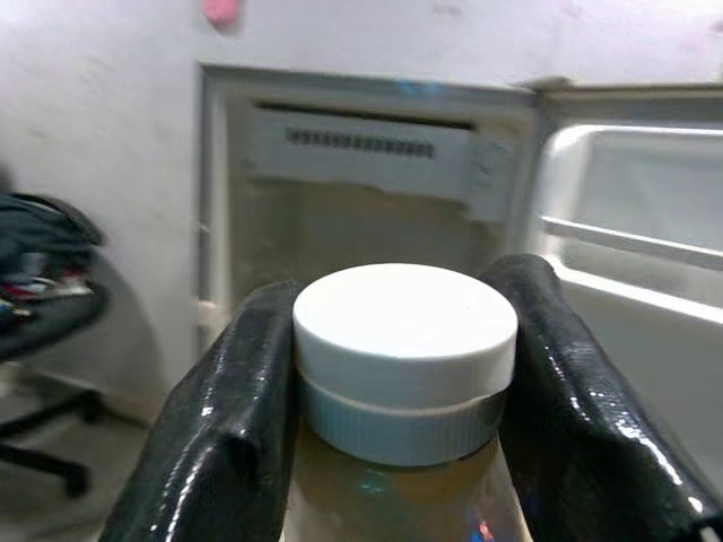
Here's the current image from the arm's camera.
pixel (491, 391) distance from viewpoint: 6.5 centimeters
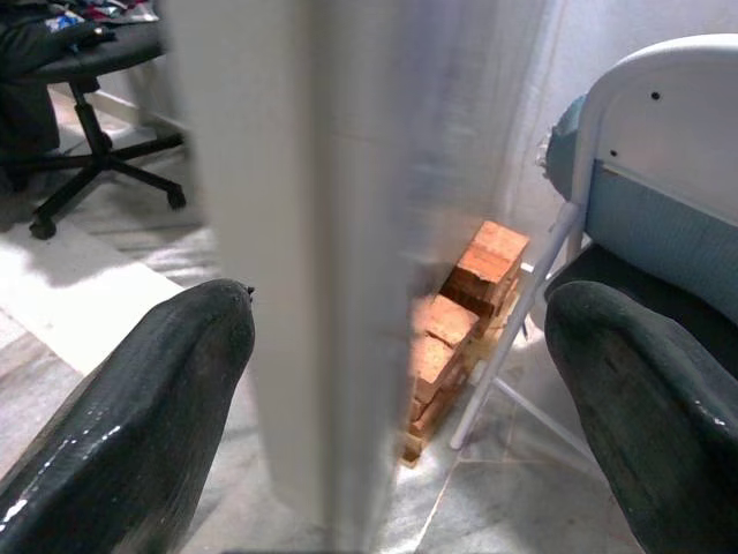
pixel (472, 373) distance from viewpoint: 98.3 centimeters
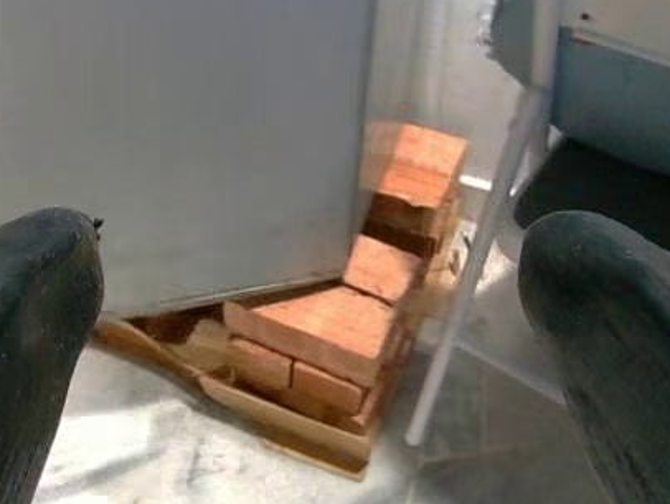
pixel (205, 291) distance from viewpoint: 79.8 centimeters
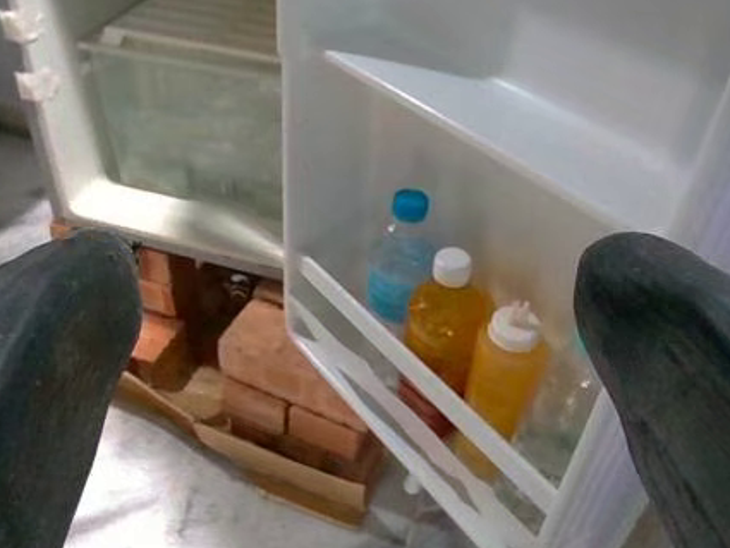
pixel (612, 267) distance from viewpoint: 9.3 centimeters
